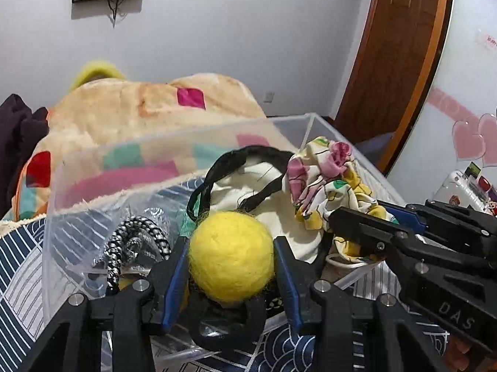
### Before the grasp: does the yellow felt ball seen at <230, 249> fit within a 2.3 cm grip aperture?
no

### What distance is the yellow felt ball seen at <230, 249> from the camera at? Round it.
9 cm

